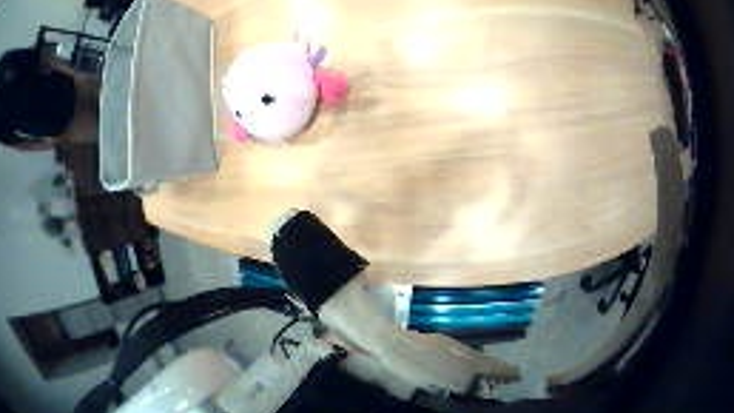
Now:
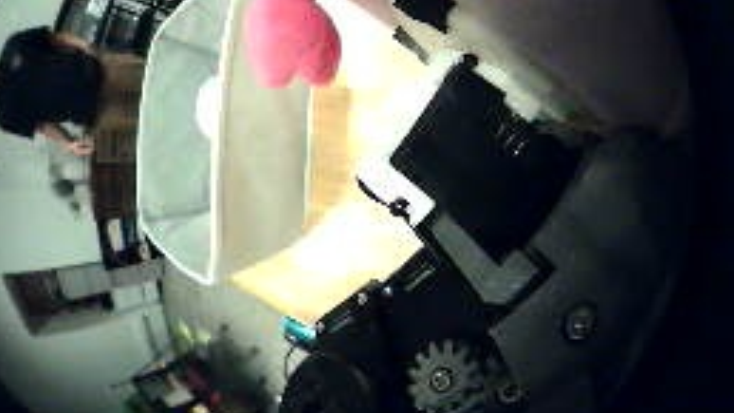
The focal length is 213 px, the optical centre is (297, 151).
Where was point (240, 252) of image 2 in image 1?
[152, 158]
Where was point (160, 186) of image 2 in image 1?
[116, 154]
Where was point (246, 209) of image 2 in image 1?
[155, 126]
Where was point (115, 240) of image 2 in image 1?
[109, 272]
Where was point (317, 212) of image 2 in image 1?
[223, 142]
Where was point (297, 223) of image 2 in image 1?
[208, 153]
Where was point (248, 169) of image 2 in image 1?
[156, 100]
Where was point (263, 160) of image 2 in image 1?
[167, 97]
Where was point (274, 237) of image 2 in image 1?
[185, 158]
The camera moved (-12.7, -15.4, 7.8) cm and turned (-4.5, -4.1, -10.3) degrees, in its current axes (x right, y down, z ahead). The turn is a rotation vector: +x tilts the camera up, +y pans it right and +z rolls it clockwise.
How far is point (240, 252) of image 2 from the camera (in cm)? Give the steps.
In image 1: (152, 158)
Lens distortion: too large to triangulate
Depth ~ 20.8 cm
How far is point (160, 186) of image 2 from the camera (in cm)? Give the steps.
In image 1: (116, 154)
Lens distortion: too large to triangulate
Depth ~ 33.1 cm
